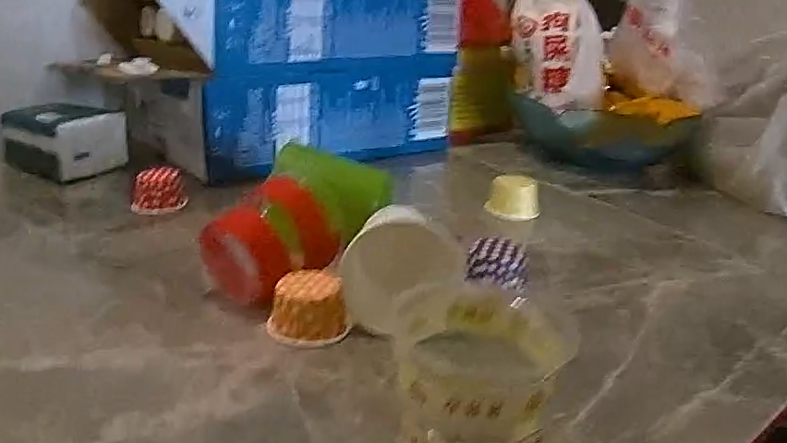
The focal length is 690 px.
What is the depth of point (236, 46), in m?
0.611
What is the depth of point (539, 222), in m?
0.595
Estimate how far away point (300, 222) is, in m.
0.428
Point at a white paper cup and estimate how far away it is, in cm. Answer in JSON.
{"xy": [401, 249], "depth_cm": 38.8}
